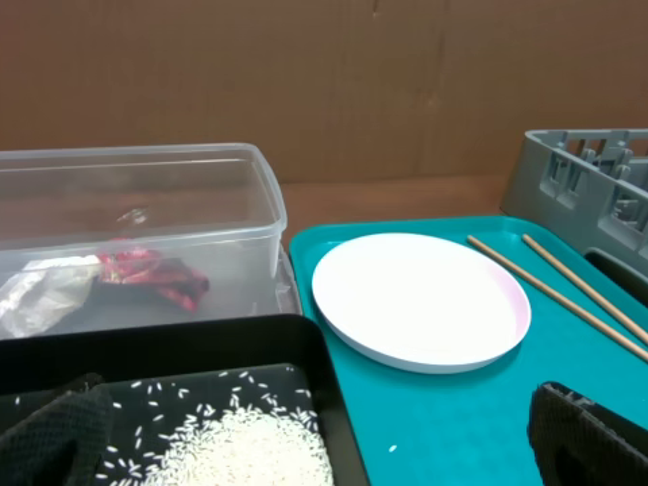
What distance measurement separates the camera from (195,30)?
20.05 inches

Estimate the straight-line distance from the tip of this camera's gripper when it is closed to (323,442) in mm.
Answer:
200

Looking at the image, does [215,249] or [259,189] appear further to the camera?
[259,189]

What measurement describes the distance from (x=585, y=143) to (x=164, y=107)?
54.2cm

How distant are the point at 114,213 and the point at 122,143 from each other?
0.153 metres

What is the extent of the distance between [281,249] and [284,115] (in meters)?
0.215

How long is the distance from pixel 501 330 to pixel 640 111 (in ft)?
1.919

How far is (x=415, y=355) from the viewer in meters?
0.334

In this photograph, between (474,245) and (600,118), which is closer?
(474,245)

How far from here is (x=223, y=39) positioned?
1.708 ft

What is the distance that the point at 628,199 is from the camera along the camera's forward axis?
0.418 meters

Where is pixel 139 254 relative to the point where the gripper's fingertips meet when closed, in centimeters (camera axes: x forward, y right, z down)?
(18.9, -11.8, -2.7)

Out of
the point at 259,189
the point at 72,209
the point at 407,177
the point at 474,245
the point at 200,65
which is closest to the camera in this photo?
the point at 259,189

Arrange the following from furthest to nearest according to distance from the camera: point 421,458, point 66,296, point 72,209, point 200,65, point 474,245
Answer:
point 200,65 → point 474,245 → point 72,209 → point 66,296 → point 421,458

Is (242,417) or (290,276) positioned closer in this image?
(242,417)

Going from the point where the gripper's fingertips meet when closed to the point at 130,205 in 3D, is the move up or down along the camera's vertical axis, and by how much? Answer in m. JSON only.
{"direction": "up", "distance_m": 0.072}

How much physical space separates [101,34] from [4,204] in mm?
220

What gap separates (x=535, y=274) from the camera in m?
0.450

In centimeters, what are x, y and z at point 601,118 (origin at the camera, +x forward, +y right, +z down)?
(69.8, 44.4, -20.0)

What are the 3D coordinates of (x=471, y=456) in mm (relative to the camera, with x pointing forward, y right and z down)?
(272, 92, 134)

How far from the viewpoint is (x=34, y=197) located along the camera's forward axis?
1.371 feet

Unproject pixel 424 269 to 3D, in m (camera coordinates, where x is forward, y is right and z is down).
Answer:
(0.436, 0.100, 0.026)

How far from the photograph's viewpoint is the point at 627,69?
0.664 m

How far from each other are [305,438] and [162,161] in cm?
29.4

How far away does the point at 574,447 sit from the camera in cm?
8.0

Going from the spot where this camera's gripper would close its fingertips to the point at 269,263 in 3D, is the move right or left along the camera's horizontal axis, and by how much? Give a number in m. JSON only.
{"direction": "left", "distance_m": 0.038}

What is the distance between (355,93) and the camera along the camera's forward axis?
23.15 inches
